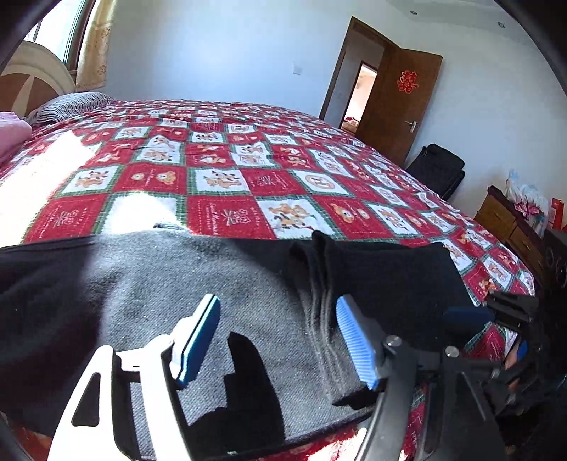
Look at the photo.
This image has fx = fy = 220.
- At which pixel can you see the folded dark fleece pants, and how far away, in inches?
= (159, 305), 4.6 inches
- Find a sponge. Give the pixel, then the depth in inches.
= No sponge in this image
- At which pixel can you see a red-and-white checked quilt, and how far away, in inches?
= (226, 184), 11.2 inches
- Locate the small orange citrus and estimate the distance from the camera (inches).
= No small orange citrus in view
